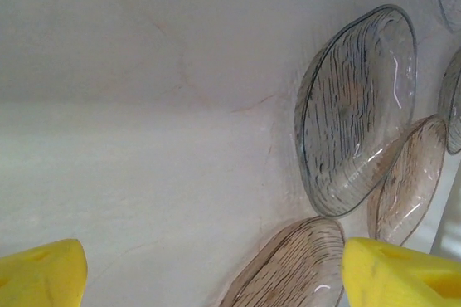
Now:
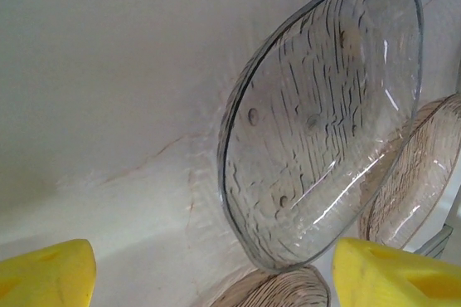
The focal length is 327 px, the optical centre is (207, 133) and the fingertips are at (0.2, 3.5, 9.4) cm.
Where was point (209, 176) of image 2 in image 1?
[284, 129]
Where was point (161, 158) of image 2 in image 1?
[261, 106]
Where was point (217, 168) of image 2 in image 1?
[294, 124]
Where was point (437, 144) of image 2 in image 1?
[425, 157]
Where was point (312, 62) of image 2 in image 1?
[347, 66]
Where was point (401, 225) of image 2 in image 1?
[397, 227]
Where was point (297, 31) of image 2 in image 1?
[341, 42]
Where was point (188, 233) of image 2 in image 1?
[264, 173]
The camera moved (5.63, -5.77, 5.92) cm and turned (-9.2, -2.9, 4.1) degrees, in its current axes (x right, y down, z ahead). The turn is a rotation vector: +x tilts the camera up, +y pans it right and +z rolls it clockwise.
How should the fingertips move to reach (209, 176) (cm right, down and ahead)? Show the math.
In image 1: (284, 129)
Lens distortion: small
Corrected for the turn = (284, 129) rotated by (9.2, 2.9, -4.1) degrees = (301, 69)
Shift in y = 69 - 176 = -107 px
Pixels from centre = 69 - 133 = -64 px
Depth = (focal length * move down - pixels from centre * move ahead) / shift = (327 * (-5.77) - (-64) * 5.92) / (-107) = (-1886.79 - (-378.88)) / (-107) = -1507.91 / (-107) = 14.1 cm
Right of the camera = (x - centre x) * depth / focal length = (209 - 207) * 14.1 / 327 = 0.1 cm
Down from the camera = (y - centre y) * depth / focal length = (176 - 133) * 14.1 / 327 = 1.9 cm
From the fingertips = (right, down, depth) - fingertips = (0.1, 1.9, 14.1) - (0.2, 3.5, 9.4) = (-0.1, -1.6, 4.7) cm
Between the fingers? no
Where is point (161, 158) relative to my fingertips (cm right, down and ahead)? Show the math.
In image 1: (261, 106)
Lens distortion: small
Corrected for the turn = (261, 106) rotated by (9.2, 2.9, -4.1) degrees = (276, 47)
Shift in x = 276 - 161 = 115 px
Pixels from centre = 276 - 207 = 69 px
Depth = (focal length * move right - pixels from centre * move ahead) / shift = (327 * 5.63 - 69 * 5.92) / 115 = (1841.01 - 408.48) / 115 = 1432.53 / 115 = 12.5 cm
Right of the camera = (x - centre x) * depth / focal length = (161 - 207) * 12.5 / 327 = -1.8 cm
Down from the camera = (y - centre y) * depth / focal length = (158 - 133) * 12.5 / 327 = 1.0 cm
From the fingertips = (right, down, depth) - fingertips = (-1.8, 1.0, 12.5) - (0.2, 3.5, 9.4) = (-2.0, -2.5, 3.1) cm
Between the fingers? no
